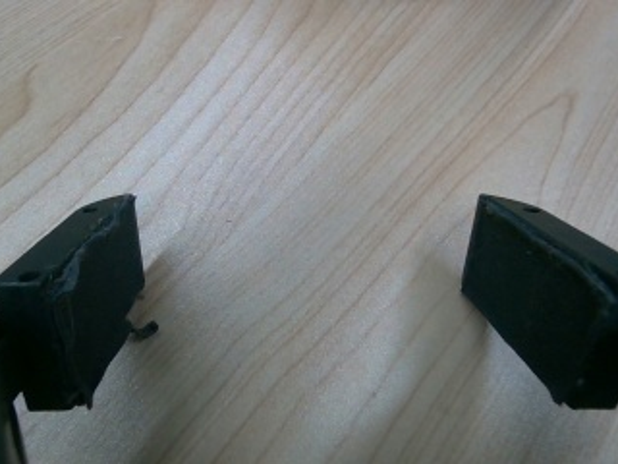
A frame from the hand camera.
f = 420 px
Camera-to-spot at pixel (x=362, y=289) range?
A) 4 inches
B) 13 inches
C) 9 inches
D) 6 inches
A)
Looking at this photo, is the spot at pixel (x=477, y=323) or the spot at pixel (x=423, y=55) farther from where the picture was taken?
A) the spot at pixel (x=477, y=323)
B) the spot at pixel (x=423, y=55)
B)
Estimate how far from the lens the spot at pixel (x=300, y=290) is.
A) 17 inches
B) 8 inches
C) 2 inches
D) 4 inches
D)
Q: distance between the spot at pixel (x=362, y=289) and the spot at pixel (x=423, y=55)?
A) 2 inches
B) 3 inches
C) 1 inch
B)
